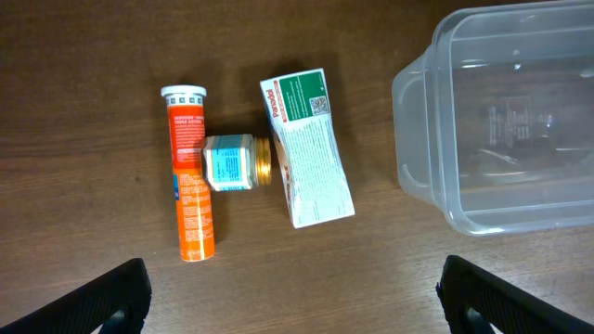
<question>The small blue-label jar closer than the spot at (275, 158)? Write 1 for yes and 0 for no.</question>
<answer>1</answer>
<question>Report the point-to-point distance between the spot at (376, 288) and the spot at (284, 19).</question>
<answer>About 10.1 inches apart.</answer>
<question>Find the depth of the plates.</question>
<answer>I don't see any plates in this image.</answer>
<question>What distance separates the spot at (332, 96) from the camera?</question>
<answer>About 10.5 inches.</answer>
